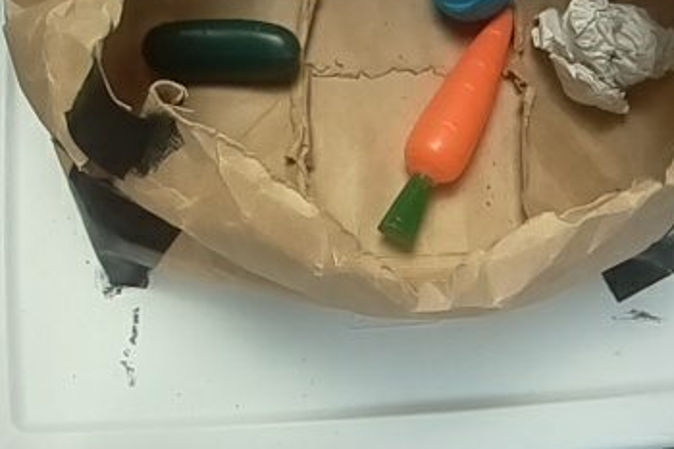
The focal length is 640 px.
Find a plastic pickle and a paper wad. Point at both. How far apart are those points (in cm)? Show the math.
Plastic pickle: pixel (220, 51), depth: about 27.8 cm
Paper wad: pixel (609, 43), depth: about 25.4 cm
Difference in the image plane: about 16.2 cm
Depth difference = 27.8 - 25.4 = 2.4 cm
Total distance = sqrt(difference in the image plane^2 + depth difference^2) = sqrt(16.2^2 + 2.4^2) = 16.4 cm
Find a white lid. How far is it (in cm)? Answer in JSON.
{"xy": [374, 370], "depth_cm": 28.4}
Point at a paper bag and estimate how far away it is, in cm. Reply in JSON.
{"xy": [220, 205], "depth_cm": 17.5}
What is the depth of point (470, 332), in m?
0.283
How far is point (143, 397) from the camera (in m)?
0.288
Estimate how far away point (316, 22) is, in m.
0.294
